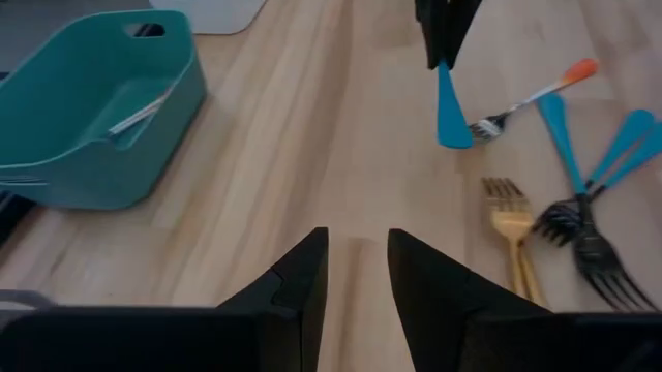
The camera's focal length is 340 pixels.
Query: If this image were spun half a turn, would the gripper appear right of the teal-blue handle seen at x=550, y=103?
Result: Yes.
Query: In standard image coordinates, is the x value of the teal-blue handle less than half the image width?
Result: No.
